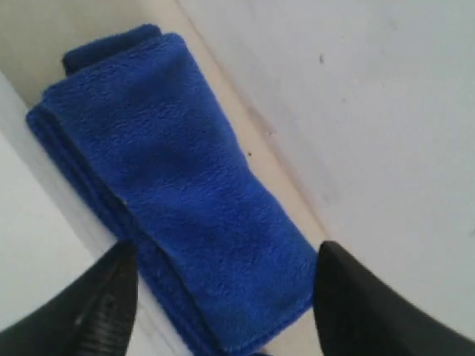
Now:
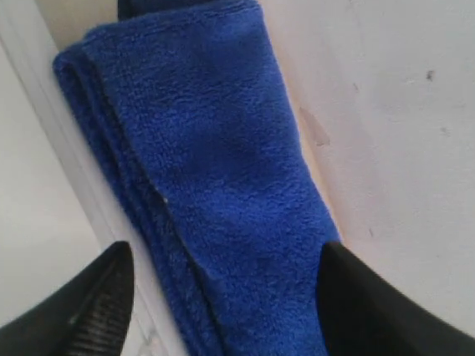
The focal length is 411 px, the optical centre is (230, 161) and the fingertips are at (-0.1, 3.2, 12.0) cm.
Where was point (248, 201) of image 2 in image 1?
[186, 191]
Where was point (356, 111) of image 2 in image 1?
[284, 100]
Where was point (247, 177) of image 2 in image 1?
[181, 173]
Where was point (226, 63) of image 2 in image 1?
[151, 89]
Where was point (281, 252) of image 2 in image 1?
[222, 226]
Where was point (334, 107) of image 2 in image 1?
[269, 101]
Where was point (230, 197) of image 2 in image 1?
[170, 190]
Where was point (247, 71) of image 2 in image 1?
[170, 92]
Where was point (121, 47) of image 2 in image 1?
[67, 98]
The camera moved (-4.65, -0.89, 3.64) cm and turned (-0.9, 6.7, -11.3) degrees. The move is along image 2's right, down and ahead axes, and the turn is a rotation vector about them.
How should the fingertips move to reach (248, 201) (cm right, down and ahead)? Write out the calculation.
Same point in image 1: (186, 191)
Lens distortion: small
Corrected for the turn = (186, 191) rotated by (0.9, -6.7, 11.3) degrees = (132, 171)
Parallax in x = 132 - 248 = -116 px
Pixels from centre = 132 - 230 = -98 px
Depth = (focal length × move right - pixels from centre × move ahead) / parallax = (411 × (-4.65) - (-98) × 3.64) / (-116) = (-1911.15 - (-356.72)) / (-116) = -1554.43 / (-116) = 13.4 cm
Right of the camera = (x - centre x) × depth / focal length = (248 - 230) × 13.4 / 411 = 0.6 cm
Down from the camera = (y - centre y) × depth / focal length = (201 - 161) × 13.4 / 411 = 1.3 cm
Offset = (right, down, depth) - fingertips = (0.6, 1.3, 13.4) - (-0.1, 3.2, 12.0) = (0.7, -1.9, 1.4) cm
Between the fingers? no
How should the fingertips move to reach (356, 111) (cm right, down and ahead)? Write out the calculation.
Same point in image 1: (284, 100)
Lens distortion: small
Corrected for the turn = (284, 100) rotated by (0.9, -6.7, 11.3) degrees = (247, 101)
Parallax in x = 247 - 356 = -109 px
Pixels from centre = 247 - 230 = 17 px
Depth = (focal length × move right - pixels from centre × move ahead) / parallax = (411 × (-4.65) - 17 × 3.64) / (-109) = (-1911.15 - 61.88) / (-109) = -1973.03 / (-109) = 18.1 cm
Right of the camera = (x - centre x) × depth / focal length = (356 - 230) × 18.1 / 411 = 5.5 cm
Down from the camera = (y - centre y) × depth / focal length = (111 - 161) × 18.1 / 411 = -2.2 cm
Offset = (right, down, depth) - fingertips = (5.5, -2.2, 18.1) - (-0.1, 3.2, 12.0) = (5.6, -5.4, 6.1) cm
Between the fingers? no
